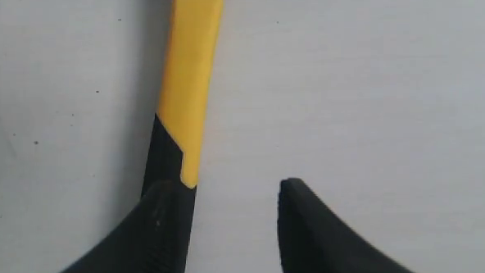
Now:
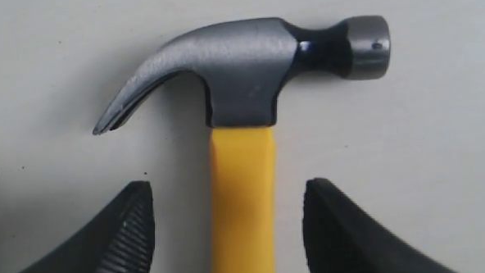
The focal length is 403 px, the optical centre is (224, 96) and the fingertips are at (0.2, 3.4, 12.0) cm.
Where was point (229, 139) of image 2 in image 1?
out of view
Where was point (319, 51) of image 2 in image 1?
out of view
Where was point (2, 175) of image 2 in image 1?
[1, 3]
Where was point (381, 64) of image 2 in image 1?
out of view
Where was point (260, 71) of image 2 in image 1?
out of view
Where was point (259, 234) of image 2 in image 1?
[199, 69]
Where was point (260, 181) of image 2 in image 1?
[206, 30]
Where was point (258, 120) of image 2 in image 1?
out of view
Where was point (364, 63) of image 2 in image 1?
out of view
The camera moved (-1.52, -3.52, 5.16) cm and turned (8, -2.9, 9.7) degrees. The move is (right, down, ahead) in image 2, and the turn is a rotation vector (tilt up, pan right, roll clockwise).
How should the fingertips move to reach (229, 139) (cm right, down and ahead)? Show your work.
Match in image 1: out of view, so can't triangulate
Depth by eye ≈ 14.9 cm
Right of the camera = (x - centre x) × depth / focal length = (229 - 224) × 14.9 / 403 = 0.2 cm
Down from the camera = (y - centre y) × depth / focal length = (139 - 96) × 14.9 / 403 = 1.6 cm
From the fingertips = (right, down, depth) - fingertips = (0.2, 1.6, 14.9) - (0.2, 3.4, 12.0) = (0.0, -1.8, 2.9) cm
Is that point where the fingertips would close? no
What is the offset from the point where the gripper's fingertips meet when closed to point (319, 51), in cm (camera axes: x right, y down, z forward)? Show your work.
Match in image 1: out of view, so can't triangulate
Depth by eye ≈ 14.4 cm
Right of the camera = (x - centre x) × depth / focal length = (319 - 224) × 14.4 / 403 = 3.4 cm
Down from the camera = (y - centre y) × depth / focal length = (51 - 96) × 14.4 / 403 = -1.6 cm
From the fingertips = (right, down, depth) - fingertips = (3.4, -1.6, 14.4) - (0.2, 3.4, 12.0) = (3.2, -5.0, 2.4) cm
Is that point where the fingertips would close? no
